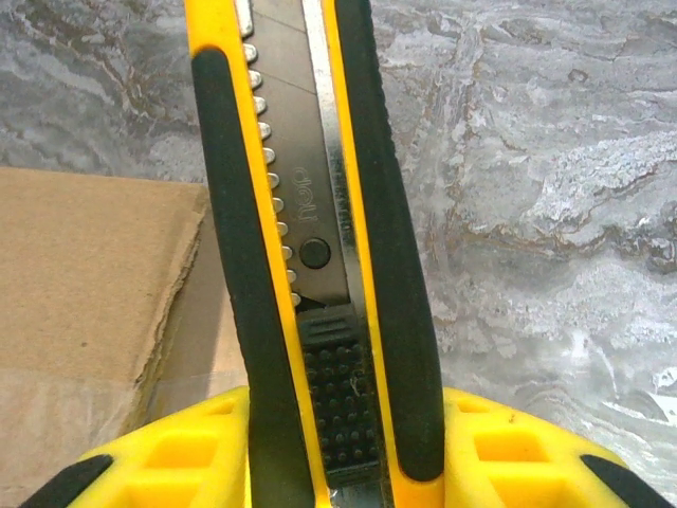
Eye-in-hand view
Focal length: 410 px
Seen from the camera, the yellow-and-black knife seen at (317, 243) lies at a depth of 7.5 centimetres.
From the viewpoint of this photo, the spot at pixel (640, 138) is 28.9 centimetres away.
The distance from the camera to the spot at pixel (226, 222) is 7.1 centimetres.
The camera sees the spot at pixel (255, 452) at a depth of 7.5 centimetres.
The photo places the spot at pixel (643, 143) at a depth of 28.8 centimetres.
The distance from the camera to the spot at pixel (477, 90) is 29.6 centimetres.
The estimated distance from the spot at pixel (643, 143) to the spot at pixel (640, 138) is 0.4 centimetres.
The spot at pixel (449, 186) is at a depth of 27.5 centimetres.
